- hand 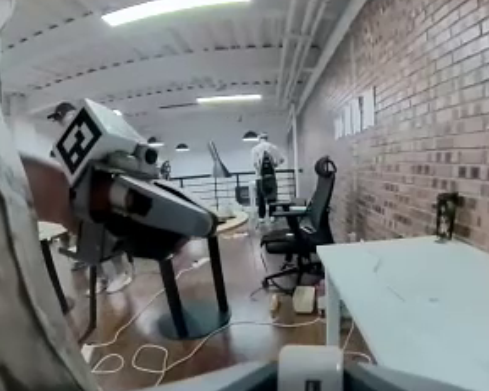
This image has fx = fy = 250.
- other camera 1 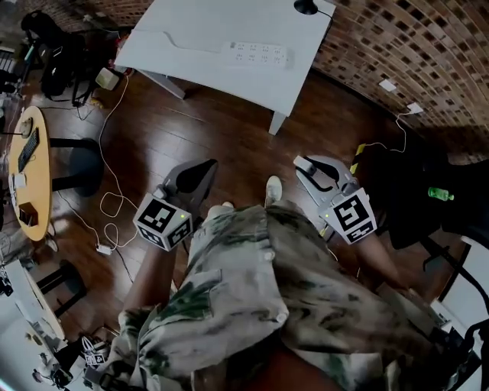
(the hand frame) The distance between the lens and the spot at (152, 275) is two hundred seventy-three centimetres.
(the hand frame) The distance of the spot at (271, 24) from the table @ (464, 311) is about three hundred eighty-five centimetres.
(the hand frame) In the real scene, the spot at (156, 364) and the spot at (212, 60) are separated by four hundred forty-two centimetres, point to point.
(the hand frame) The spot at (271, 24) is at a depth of three hundred twenty-four centimetres.
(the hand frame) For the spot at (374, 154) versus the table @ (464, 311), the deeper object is the spot at (374, 154).
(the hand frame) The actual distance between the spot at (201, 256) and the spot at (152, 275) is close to sixty-seven centimetres.
